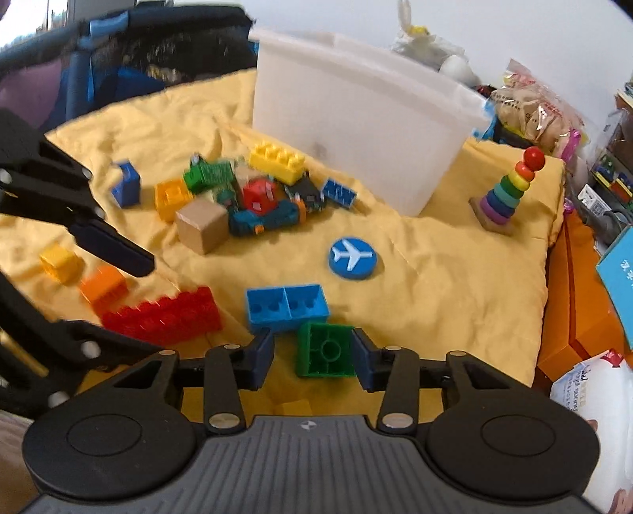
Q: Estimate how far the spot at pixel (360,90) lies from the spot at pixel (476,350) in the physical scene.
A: The distance is about 246 mm.
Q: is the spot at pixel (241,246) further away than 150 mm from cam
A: Yes.
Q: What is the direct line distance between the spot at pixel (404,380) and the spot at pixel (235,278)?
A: It's about 148 mm.
